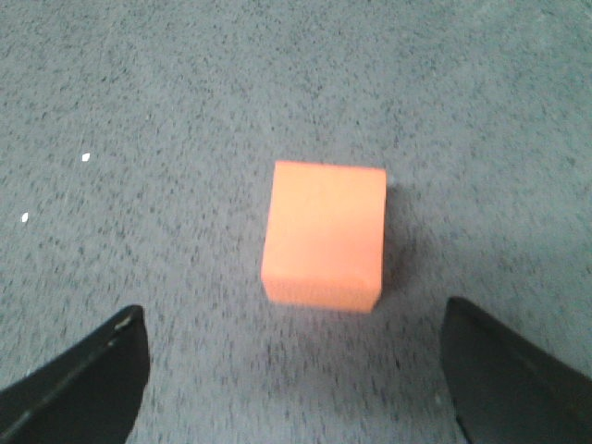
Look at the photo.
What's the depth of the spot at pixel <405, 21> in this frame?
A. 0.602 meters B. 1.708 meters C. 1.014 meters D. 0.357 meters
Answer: D. 0.357 meters
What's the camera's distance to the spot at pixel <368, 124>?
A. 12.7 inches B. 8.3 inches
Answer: A. 12.7 inches
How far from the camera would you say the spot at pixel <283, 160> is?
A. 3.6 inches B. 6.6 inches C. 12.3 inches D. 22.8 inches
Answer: C. 12.3 inches
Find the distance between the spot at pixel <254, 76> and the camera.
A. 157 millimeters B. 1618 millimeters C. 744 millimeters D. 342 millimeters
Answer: D. 342 millimeters
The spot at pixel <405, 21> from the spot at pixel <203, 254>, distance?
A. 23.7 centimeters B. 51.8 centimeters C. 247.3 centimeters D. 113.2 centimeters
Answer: A. 23.7 centimeters
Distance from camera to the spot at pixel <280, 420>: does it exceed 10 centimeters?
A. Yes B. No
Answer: A. Yes
